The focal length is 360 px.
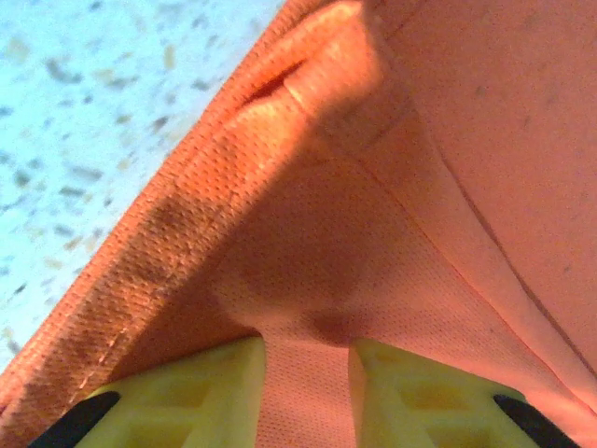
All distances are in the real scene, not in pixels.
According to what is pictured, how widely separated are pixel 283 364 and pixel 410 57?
0.08 metres

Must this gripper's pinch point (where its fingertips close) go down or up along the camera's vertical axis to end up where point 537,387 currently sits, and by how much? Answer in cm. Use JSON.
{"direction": "down", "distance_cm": 3.5}

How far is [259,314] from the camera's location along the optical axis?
8.5cm

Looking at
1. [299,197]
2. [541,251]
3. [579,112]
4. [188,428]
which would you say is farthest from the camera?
[541,251]

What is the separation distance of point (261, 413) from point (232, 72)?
0.282 ft

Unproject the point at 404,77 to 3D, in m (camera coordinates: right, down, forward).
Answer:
(0.022, -0.031, 0.076)

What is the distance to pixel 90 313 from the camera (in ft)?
0.23

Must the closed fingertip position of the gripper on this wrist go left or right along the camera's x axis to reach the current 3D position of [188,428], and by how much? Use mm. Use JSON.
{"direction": "left", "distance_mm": 18}

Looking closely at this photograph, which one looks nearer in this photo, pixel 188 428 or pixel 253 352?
pixel 188 428

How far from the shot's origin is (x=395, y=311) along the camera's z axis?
10.2 centimetres

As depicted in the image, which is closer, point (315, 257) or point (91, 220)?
point (91, 220)

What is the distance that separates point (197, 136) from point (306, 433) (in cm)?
9.2

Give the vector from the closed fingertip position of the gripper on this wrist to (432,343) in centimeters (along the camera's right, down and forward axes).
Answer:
(4.1, 0.4, 2.1)

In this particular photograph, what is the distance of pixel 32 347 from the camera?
0.225 ft

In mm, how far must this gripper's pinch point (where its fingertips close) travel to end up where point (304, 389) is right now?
14

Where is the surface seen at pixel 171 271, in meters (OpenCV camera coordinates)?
(-0.025, 0.009, 0.071)

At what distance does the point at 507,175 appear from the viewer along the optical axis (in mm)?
102

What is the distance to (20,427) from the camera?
72mm

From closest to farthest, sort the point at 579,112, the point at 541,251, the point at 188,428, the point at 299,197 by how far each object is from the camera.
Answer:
1. the point at 188,428
2. the point at 299,197
3. the point at 579,112
4. the point at 541,251

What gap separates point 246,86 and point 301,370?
0.238ft

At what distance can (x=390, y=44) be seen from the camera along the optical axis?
7.2 cm

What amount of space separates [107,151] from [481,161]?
3.48 inches

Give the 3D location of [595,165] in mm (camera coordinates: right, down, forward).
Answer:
(94, -18, 113)

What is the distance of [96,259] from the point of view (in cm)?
6.7

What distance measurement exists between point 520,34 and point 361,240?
61mm

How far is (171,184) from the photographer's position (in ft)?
0.22
